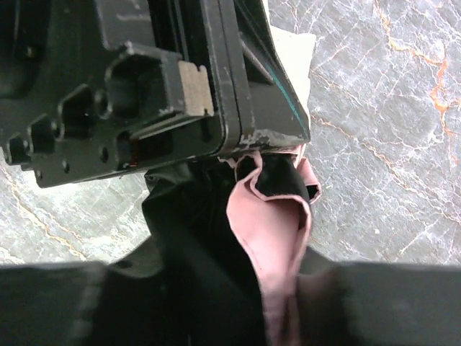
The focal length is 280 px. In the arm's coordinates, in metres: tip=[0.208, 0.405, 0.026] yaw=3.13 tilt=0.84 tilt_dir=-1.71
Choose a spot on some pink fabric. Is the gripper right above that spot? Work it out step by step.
Pink fabric: pixel (271, 226)
Where the gripper would land: (222, 203)
Gap right in the image ≈ 0.004 m
Gap up in the image ≈ 0.006 m (measured in the arm's xy plane; from this camera angle, the point appears below the landing spot)
Image right, in the arm's axes = (cos(yaw), sin(yaw)) = (cos(3.13), sin(3.13)) = (-1.000, 0.012)
Image up, in the arm's axes = (-sin(yaw), cos(yaw)) = (-0.012, -1.000)
Move = gap right * image right + gap up * image up = 0.004 * (-1.000, 0.012) + 0.006 * (-0.012, -1.000) = (-0.004, -0.006) m
Goal = tip + move = (0.208, 0.405) + (-0.004, -0.006) = (0.204, 0.399) m
Distance to move = sqrt((-0.004)^2 + (-0.006)^2) = 0.007 m
Lined up (within 0.02 m)? 0.007 < 0.02, so yes
